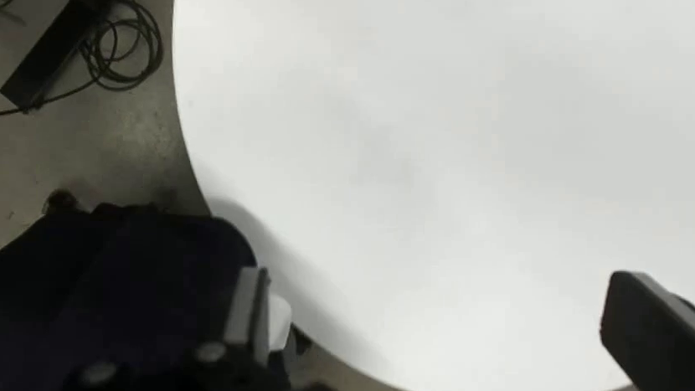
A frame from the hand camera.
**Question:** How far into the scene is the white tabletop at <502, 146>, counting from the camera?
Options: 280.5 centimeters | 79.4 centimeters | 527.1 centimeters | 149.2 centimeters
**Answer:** 79.4 centimeters

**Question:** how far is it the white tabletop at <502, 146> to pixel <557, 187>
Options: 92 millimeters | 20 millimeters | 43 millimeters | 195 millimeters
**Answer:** 92 millimeters

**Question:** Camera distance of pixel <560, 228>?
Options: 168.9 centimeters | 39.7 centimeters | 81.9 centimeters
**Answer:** 81.9 centimeters

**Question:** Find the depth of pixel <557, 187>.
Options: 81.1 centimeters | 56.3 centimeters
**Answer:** 81.1 centimeters

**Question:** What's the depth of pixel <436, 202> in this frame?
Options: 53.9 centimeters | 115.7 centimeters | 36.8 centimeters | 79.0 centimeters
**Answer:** 79.0 centimeters

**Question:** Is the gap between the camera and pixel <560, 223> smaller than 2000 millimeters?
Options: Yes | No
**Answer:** Yes

